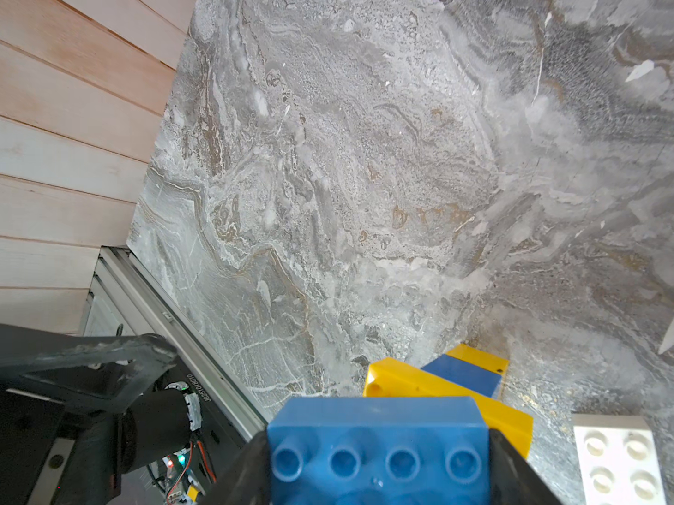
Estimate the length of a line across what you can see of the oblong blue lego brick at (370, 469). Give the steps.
True size ≈ 4.9 cm
Edges: (301, 470), (487, 469)
Apparent size = √((487 − 301)² + (470 − 469)²) = 186 px
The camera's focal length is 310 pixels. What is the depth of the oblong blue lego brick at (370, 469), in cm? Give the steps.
Depth = focal length × true size / apparent size = 310 × 4.9 / 186 = 8.2 cm
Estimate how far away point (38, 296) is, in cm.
44.1
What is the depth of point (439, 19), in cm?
22.6
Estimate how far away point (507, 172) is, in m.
0.199
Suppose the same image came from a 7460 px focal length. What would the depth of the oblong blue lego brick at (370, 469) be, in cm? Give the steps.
Depth = focal length × true size / apparent size = 7460 × 4.9 / 186 = 196.5 cm
